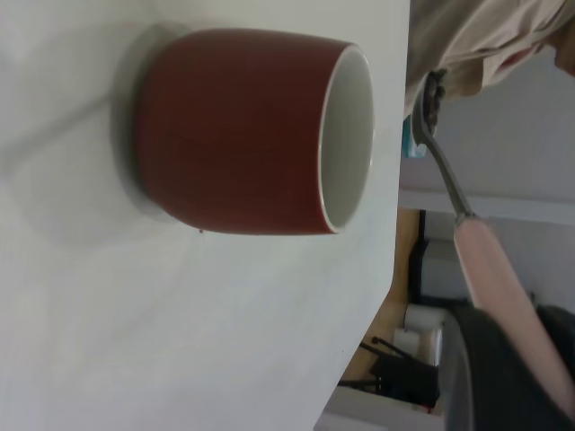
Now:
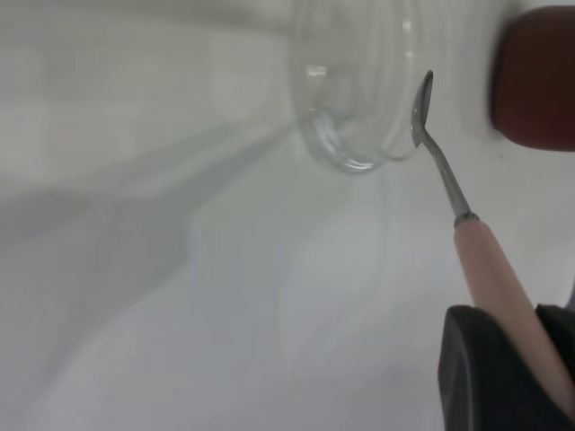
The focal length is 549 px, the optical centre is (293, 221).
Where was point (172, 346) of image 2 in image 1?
out of view
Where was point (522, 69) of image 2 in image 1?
[159, 134]
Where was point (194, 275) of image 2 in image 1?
out of view
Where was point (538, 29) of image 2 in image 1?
[173, 69]
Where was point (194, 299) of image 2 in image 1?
out of view
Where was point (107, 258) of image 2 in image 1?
out of view
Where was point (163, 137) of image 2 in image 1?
out of view
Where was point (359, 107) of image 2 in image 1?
out of view
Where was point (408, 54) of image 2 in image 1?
out of view
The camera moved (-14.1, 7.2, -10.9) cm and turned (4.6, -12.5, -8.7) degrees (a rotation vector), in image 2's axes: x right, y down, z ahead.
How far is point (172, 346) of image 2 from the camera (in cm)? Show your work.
Match in image 1: out of view, so can't triangulate
Depth ≈ 18.5 cm
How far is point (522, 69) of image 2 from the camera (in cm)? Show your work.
Match in image 1: (159, 134)
Lens distortion: small
Without the rotation = (159, 134) rotated by (-4.6, 12.5, 8.7) degrees = (292, 171)
Disparity in x = 292 - 522 = -230 px
Pixels from centre = 292 - 293 = -1 px
Depth = (focal length · move right - pixels from centre · move ahead) / disparity = (549 · (-14.1) - (-1) · (-10.9)) / (-230) = (-7740.9 - 10.9) / (-230) = -7751.8 / (-230) = 33.7 cm
